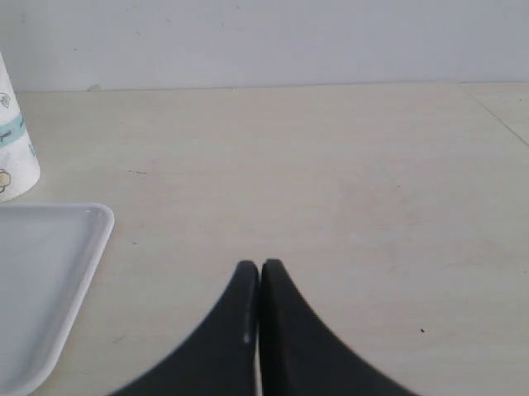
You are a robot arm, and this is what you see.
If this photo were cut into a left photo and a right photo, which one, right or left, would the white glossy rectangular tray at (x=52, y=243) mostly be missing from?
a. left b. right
b
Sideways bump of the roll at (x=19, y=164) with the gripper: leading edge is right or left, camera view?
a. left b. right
a
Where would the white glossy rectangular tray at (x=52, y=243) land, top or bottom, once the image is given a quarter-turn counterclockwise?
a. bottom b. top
a
